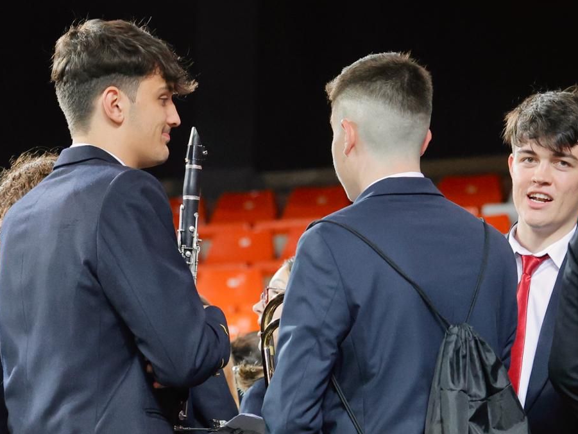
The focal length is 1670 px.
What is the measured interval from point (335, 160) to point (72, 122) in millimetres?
731

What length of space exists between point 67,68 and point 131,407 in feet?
3.21

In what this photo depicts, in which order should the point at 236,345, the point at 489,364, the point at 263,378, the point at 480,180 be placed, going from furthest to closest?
the point at 480,180 > the point at 236,345 > the point at 263,378 > the point at 489,364

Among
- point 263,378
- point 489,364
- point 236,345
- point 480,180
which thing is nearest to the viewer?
point 489,364

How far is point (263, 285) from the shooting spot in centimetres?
1390

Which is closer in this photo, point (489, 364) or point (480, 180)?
point (489, 364)

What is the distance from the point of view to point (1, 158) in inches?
709

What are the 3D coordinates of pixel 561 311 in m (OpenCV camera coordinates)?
(0.69, 0.24, 4.24)

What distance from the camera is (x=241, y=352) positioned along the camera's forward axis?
7827mm

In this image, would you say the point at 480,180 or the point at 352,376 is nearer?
the point at 352,376

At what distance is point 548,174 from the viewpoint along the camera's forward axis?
577 cm

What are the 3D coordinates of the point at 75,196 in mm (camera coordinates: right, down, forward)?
(-530, -52, 4136)

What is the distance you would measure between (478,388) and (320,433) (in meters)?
0.40

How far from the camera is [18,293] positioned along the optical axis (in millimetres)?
4287

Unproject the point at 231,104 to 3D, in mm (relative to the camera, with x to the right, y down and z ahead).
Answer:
(-623, -1214, 18011)

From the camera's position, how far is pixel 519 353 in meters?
5.34

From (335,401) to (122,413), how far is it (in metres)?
0.52

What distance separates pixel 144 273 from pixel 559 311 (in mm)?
1072

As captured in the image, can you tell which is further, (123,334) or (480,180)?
(480,180)

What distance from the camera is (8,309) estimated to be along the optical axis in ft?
14.2

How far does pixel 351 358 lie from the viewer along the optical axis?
394 centimetres

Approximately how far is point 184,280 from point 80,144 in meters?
0.57

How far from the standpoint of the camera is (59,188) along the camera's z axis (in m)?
4.27
